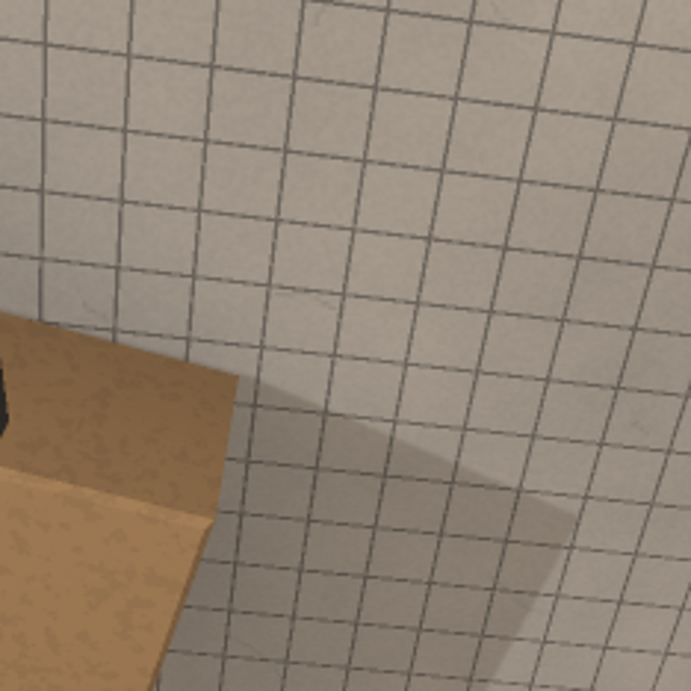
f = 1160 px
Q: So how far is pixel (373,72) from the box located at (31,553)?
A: The real-world distance between pixel (373,72) and the box located at (31,553) is approximately 6.1 centimeters.
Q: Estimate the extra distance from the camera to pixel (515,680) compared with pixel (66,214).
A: Pixel (515,680) sits deeper in the scene than pixel (66,214), by 4.2 centimeters.
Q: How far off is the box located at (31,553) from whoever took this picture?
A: The box located at (31,553) is at a depth of 12.3 centimeters.
